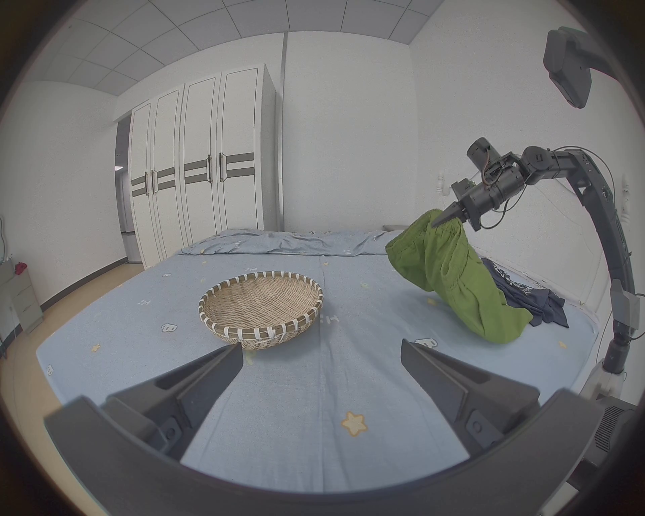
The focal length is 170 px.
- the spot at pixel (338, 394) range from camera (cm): 23
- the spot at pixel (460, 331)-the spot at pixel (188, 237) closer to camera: spot at pixel (460, 331)
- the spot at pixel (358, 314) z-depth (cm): 43
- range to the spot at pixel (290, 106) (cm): 148
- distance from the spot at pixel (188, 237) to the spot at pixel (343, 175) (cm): 167
